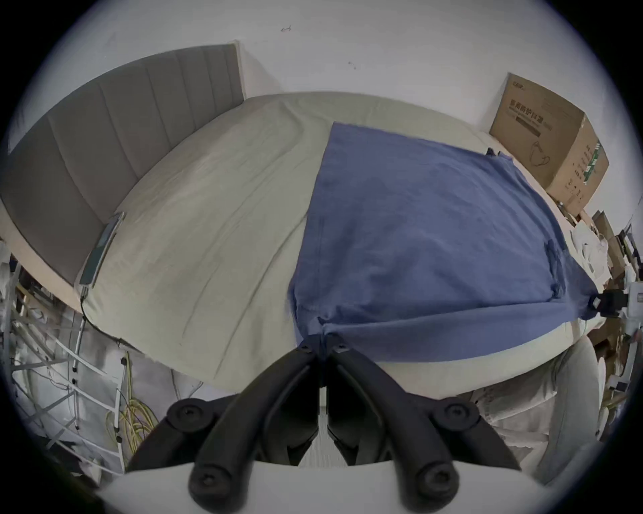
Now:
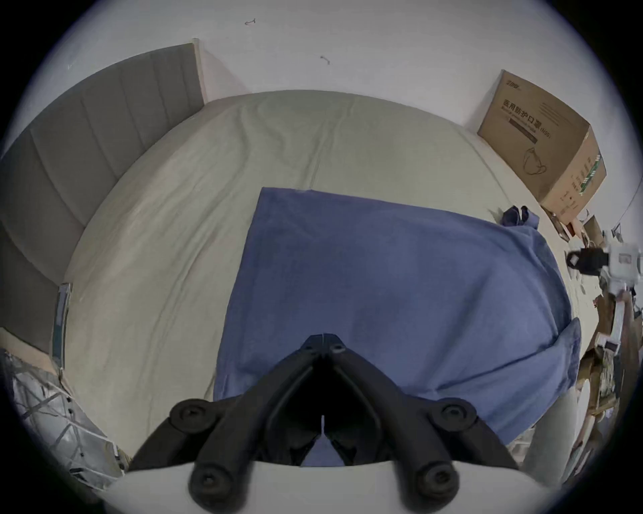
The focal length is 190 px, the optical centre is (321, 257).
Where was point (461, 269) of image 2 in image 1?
[468, 201]
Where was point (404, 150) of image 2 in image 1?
[421, 134]
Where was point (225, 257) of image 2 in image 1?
[297, 175]
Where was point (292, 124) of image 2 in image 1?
[332, 113]
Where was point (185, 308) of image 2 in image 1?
[264, 202]
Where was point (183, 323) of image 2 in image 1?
[261, 211]
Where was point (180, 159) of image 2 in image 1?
[240, 130]
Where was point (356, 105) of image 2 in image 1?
[380, 104]
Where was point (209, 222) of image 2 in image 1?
[280, 159]
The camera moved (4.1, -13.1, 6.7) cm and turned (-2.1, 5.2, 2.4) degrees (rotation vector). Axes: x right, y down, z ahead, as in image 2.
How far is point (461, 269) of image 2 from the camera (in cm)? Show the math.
In image 1: (468, 201)
Lens distortion: too large to triangulate
Depth by eye ~ 20.3 cm
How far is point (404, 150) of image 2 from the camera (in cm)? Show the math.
In image 1: (421, 134)
Lens distortion: too large to triangulate
Depth by eye ~ 35.0 cm
